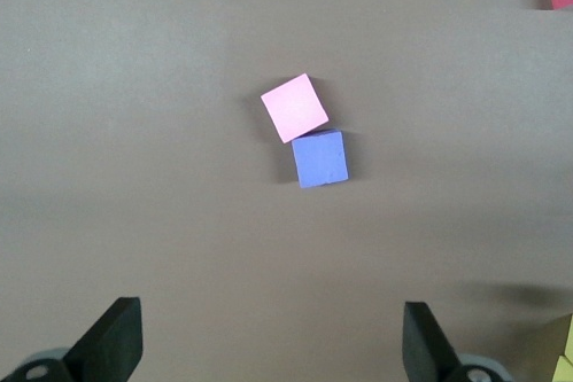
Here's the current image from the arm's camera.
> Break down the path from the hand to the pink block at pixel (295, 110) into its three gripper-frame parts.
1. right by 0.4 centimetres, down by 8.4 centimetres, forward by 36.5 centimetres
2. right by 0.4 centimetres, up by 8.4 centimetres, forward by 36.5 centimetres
2
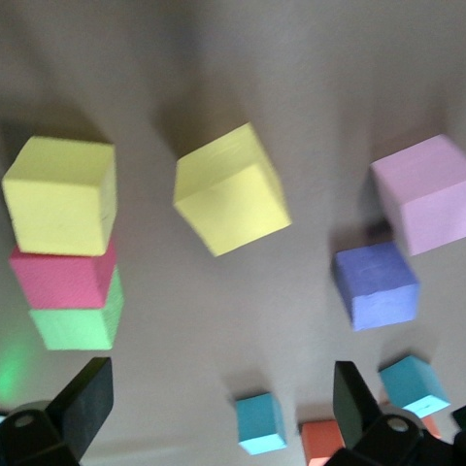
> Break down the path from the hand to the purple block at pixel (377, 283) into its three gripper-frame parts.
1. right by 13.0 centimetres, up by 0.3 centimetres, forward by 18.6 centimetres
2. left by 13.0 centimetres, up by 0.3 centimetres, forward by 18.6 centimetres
1
